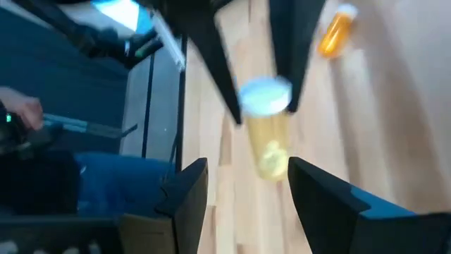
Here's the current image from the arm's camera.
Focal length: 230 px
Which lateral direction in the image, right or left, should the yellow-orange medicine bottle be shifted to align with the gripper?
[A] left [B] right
[A] left
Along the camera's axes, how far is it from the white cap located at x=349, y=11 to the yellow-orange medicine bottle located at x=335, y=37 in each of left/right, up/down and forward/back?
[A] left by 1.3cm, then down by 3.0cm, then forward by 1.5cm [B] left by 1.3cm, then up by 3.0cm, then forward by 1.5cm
[A] left by 1.3cm, then down by 3.0cm, then forward by 1.5cm
